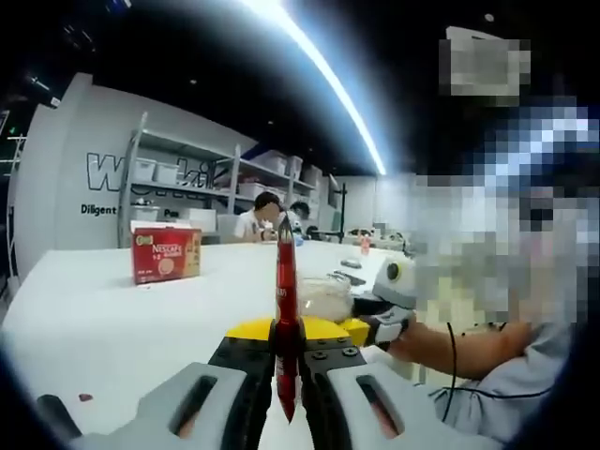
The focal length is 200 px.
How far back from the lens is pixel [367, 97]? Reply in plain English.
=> It's 2.13m away.
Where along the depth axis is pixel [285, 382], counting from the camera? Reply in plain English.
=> Somewhere near 0.09m.
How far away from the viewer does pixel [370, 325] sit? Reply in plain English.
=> It's roughly 0.17m from the lens.
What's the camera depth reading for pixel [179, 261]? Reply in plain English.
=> Estimated at 0.56m.
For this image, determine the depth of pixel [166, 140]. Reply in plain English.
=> Depth: 1.82m.
